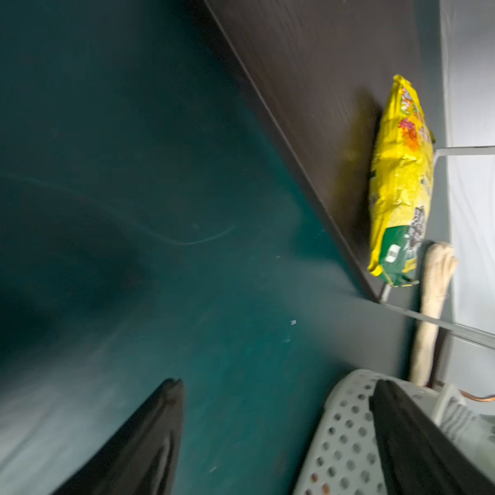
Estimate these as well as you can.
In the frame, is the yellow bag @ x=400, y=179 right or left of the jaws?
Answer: Right.
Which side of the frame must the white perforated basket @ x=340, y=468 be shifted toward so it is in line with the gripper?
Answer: Left.
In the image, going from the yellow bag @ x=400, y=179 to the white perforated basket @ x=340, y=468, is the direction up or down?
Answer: Down.
